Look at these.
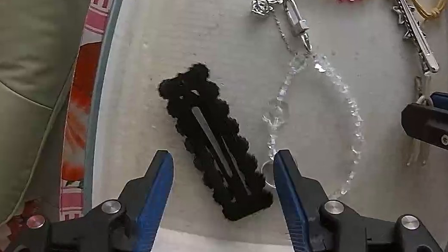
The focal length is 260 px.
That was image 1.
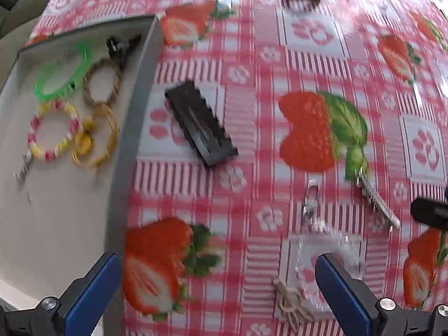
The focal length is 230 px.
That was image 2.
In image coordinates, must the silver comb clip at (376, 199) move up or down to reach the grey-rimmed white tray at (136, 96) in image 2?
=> up
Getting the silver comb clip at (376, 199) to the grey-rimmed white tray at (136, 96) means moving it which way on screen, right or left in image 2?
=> left
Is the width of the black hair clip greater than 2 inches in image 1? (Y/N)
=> N
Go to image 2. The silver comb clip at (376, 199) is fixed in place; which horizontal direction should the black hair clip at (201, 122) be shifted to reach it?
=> right
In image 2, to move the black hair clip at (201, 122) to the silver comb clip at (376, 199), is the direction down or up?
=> down
